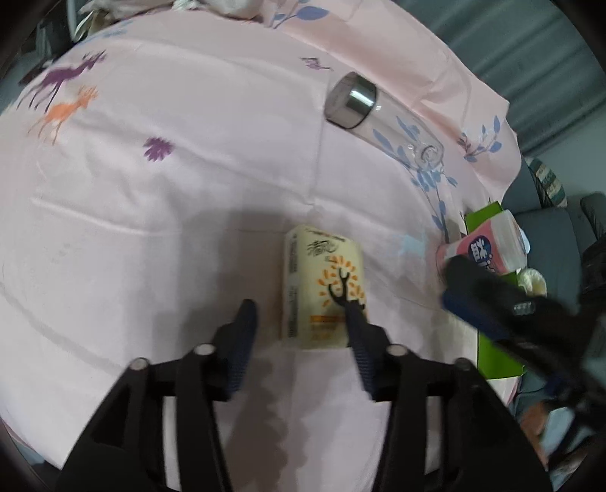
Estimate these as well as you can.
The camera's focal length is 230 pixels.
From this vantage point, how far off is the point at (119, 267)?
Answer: Roughly 4.0 inches from the viewpoint.
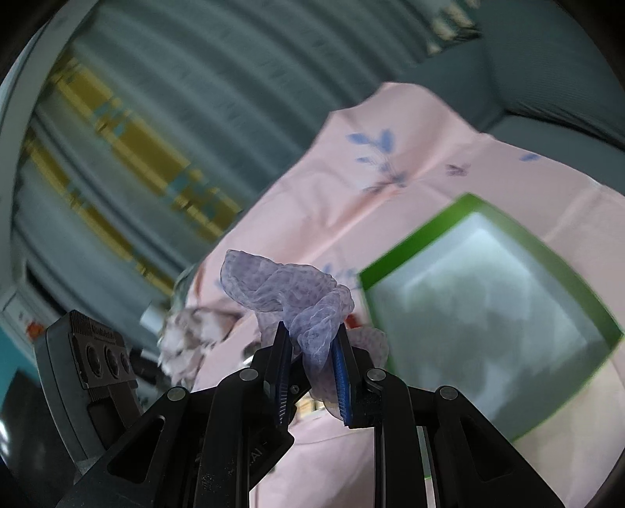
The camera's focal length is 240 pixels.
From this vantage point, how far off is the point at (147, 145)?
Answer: Roughly 34.2 inches from the viewpoint.
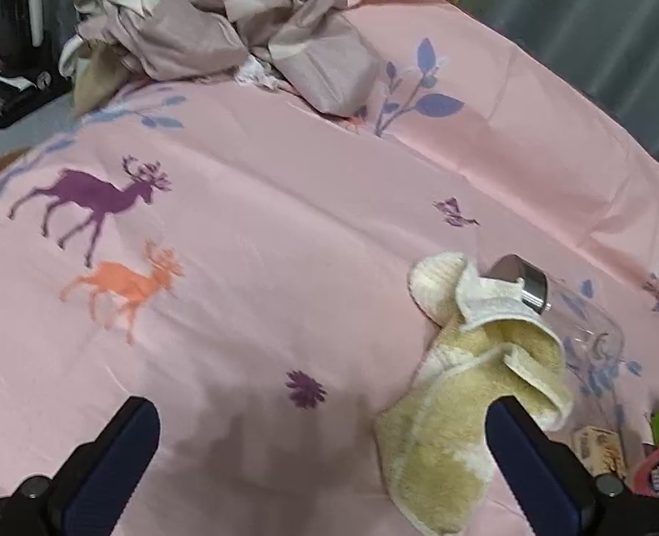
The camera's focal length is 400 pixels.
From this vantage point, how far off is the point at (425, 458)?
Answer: Roughly 8.6 inches from the viewpoint.
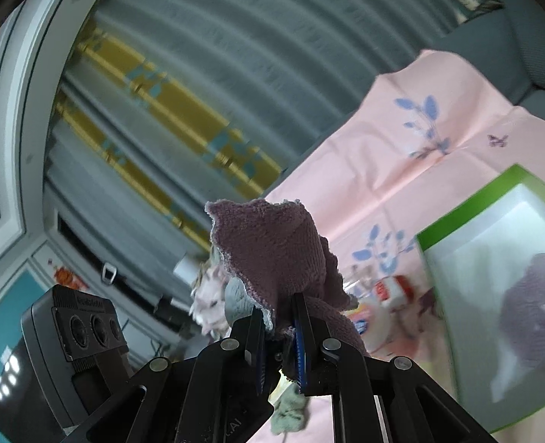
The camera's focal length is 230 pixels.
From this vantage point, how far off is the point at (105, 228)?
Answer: Roughly 61.9 inches from the viewpoint.
